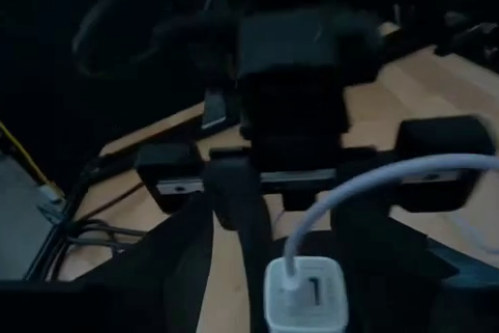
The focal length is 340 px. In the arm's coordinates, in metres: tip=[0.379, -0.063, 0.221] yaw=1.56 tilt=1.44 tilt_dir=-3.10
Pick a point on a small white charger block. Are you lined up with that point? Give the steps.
Small white charger block: pixel (310, 314)
Spot straight below the gripper: (313, 303)
Gap right in the image ~ -0.003 m
Gap up in the image ~ -0.001 m
Image right, in the arm's axes = (cos(yaw), sin(yaw)) = (cos(1.56), sin(1.56)) = (0.011, 1.000)
Image up, in the arm's axes = (-sin(yaw), cos(yaw)) = (-1.000, 0.011)
Move = gap right * image right + gap up * image up = -0.003 * (0.011, 1.000) + (-0.001) * (-1.000, 0.011) = (0.001, -0.003) m
New position = tip + move = (0.379, -0.063) + (0.001, -0.003) = (0.380, -0.066) m
Length of the move = sqrt(0.001**2 + (-0.003)**2) = 0.003 m
Lined up (within 0.02 m)? 0.003 < 0.02, so yes
